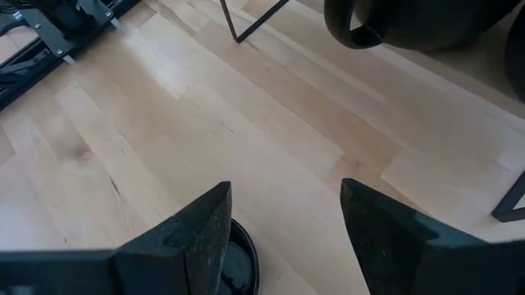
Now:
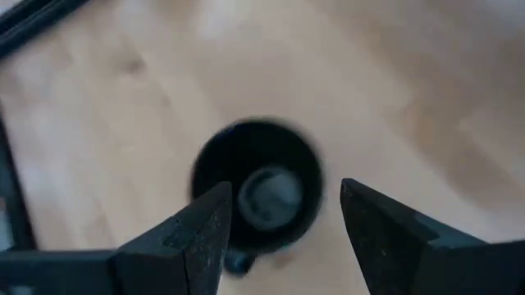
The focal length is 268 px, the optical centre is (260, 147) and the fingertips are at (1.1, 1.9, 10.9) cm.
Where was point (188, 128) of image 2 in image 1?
[136, 210]
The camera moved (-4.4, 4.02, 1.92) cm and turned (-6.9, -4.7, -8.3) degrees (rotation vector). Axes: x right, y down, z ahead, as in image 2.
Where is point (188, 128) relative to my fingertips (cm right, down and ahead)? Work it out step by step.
In image 1: (136, 210)
Lens distortion: small
Without the rotation = (136, 210) rotated by (6.9, 4.7, 8.3) degrees = (158, 159)
Parallax in y = 159 - 128 = 31 px
Pixels from centre = 159 - 147 = 12 px
Depth = (focal length · move down - pixels from centre · move ahead) / parallax = (268 · 4.02 - 12 · 1.92) / 31 = (1077.36 - 23.04) / 31 = 1054.32 / 31 = 34.0 cm
Right of the camera = (x - centre x) · depth / focal length = (188 - 260) · 34.0 / 268 = -9.1 cm
Down from the camera = (y - centre y) · depth / focal length = (128 - 147) · 34.0 / 268 = -2.4 cm
From the fingertips = (right, down, depth) - fingertips = (-9.1, -2.4, 34.0) - (1.1, 1.9, 10.9) = (-10.2, -4.3, 23.1) cm
Between the fingers? no
